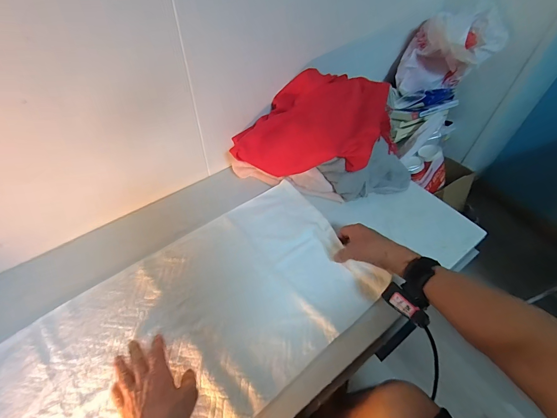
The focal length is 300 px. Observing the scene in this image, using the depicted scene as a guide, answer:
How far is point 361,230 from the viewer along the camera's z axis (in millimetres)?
528

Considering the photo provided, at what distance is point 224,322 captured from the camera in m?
0.504

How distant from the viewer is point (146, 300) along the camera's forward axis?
51.9 cm

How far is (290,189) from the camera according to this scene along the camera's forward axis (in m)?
0.675

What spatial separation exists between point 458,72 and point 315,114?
19.97 inches

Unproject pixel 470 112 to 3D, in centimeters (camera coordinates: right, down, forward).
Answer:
(58.6, -29.4, 91.6)

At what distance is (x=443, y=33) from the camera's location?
726 mm

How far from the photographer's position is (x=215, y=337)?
1.594ft

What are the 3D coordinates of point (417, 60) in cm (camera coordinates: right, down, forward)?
(37.3, -39.8, 80.6)

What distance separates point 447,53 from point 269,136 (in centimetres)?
55.0

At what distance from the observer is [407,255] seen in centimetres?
45.6

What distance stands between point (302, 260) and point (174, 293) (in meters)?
0.240

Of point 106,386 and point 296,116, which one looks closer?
point 106,386

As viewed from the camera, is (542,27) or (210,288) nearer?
(210,288)

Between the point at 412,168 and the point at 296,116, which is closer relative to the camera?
the point at 296,116

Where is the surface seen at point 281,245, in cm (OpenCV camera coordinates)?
(0.5, 7.3, 60.6)

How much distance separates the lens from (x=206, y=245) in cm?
59.3

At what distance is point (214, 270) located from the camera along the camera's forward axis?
1.845 ft

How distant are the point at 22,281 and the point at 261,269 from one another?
446mm

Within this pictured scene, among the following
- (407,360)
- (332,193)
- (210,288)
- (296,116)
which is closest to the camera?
(210,288)

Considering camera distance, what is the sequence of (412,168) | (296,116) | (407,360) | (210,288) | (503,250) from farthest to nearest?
1. (503,250)
2. (407,360)
3. (412,168)
4. (296,116)
5. (210,288)

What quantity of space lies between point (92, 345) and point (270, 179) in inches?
17.79

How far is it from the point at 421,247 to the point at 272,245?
0.305m
